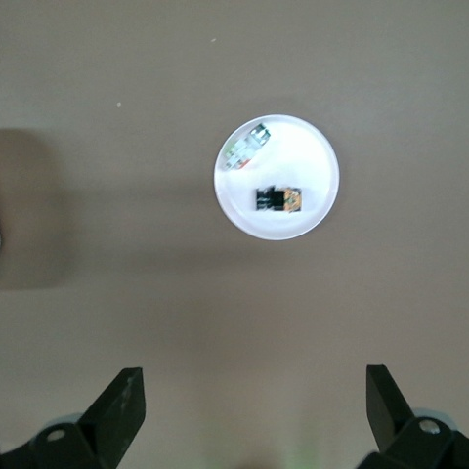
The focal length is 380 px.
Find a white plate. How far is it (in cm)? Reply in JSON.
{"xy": [298, 156], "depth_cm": 56.5}
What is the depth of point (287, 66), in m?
0.542
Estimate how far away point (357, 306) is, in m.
0.626
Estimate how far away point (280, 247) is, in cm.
60.5
